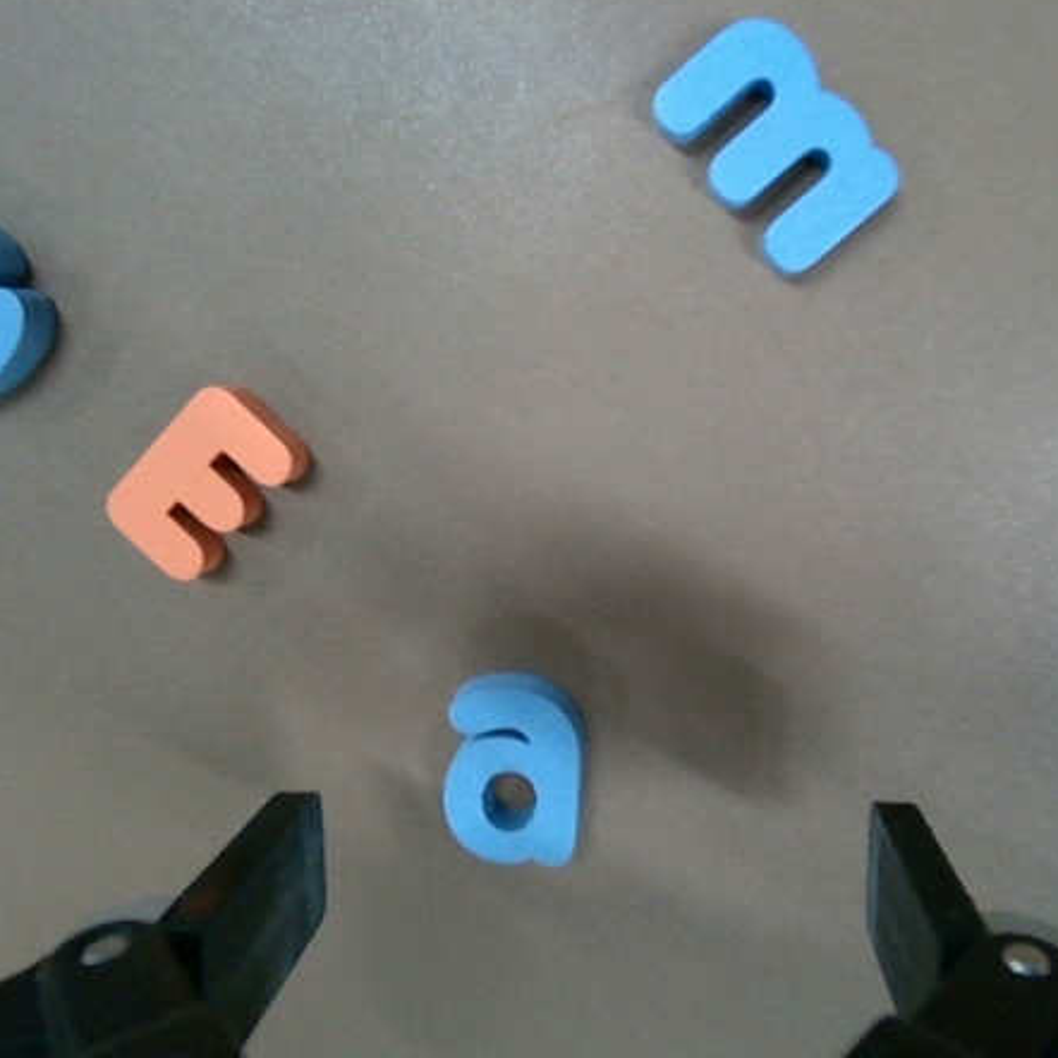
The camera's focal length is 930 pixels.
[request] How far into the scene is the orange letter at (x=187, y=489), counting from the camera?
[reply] 15.6 centimetres.
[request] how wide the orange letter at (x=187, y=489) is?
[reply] 2.0 centimetres.
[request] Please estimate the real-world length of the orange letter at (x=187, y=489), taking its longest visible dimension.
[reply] 3.2 centimetres.
